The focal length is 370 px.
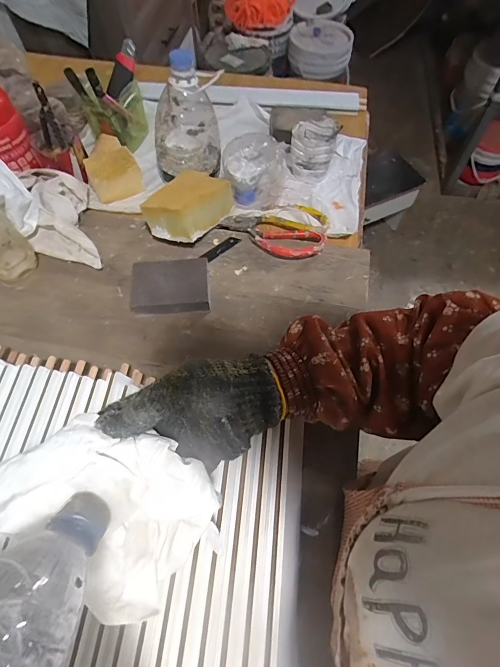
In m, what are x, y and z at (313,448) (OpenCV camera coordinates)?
(0.067, 0.123, 0.391)

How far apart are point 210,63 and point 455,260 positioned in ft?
4.307

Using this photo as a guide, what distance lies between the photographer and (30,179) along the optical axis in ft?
1.776

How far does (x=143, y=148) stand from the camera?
0.653 meters

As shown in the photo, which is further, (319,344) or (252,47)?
(252,47)

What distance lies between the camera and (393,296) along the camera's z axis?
59.20 inches

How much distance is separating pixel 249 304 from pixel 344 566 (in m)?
0.317

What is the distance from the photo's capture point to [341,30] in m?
1.597

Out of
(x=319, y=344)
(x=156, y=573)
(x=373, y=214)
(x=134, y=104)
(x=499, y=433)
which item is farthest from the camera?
(x=373, y=214)

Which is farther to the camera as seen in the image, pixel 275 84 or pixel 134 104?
pixel 275 84

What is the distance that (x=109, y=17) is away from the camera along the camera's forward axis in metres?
0.998

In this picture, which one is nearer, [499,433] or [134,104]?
[499,433]

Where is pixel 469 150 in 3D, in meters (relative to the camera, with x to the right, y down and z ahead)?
(0.896, -0.747, 1.501)

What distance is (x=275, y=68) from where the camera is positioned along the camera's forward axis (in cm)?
163.1

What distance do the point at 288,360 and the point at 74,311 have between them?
325 millimetres

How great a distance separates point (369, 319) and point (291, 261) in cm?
21.3

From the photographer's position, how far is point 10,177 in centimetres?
50.0

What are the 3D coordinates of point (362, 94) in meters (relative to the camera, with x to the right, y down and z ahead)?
(0.210, -0.446, 0.688)

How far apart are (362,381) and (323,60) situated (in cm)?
172.6

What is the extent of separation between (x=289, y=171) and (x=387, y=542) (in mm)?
548

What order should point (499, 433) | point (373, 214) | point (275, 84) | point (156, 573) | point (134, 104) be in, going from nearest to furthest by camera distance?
point (499, 433) < point (156, 573) < point (134, 104) < point (275, 84) < point (373, 214)

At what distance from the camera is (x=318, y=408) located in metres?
0.303

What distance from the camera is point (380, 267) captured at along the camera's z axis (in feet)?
4.971
